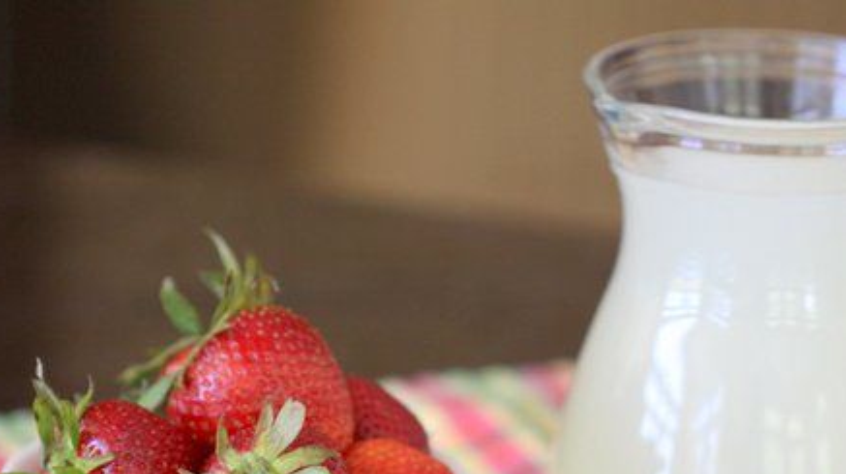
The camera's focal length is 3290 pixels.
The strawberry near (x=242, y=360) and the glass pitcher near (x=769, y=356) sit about 14.3cm from each other.
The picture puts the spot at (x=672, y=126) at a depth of 85.7cm.
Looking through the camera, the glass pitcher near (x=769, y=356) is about 88.0cm away.
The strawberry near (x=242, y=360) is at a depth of 84.4cm.
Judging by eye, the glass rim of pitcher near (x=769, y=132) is 84.8cm from the camera.
